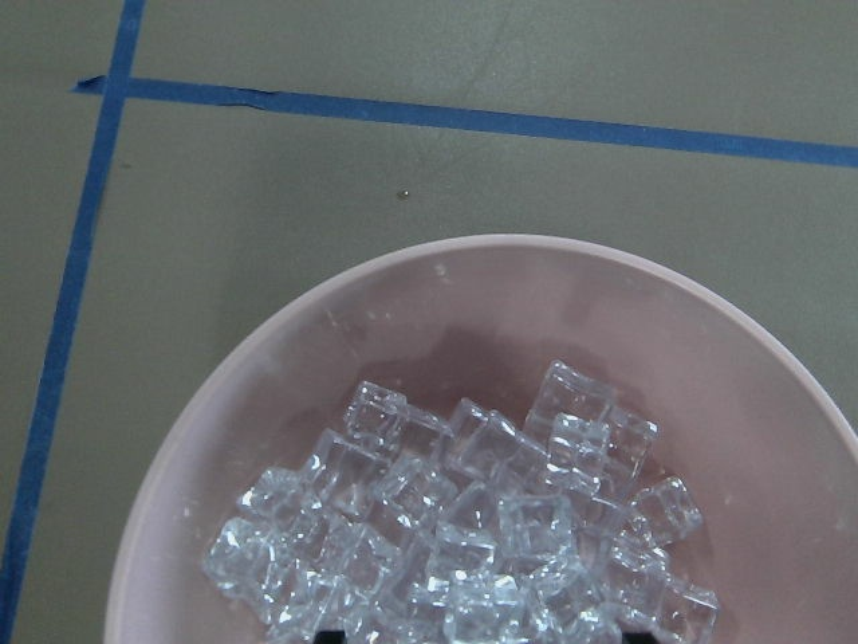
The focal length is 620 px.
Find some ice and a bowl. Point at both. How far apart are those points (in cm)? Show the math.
Ice: pixel (668, 509), depth ≈ 22.4 cm
Bowl: pixel (448, 321), depth ≈ 21.0 cm
Offset across the image ≈ 10.5 cm
Depth offset = 22.4 - 21.0 = 1.4 cm
Total distance = √(offset across the image² + depth offset²) = √(10.5² + 1.4²) = 10.6 cm
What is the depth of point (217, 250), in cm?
27.0
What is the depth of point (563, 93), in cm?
28.9
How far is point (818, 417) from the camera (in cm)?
17.0
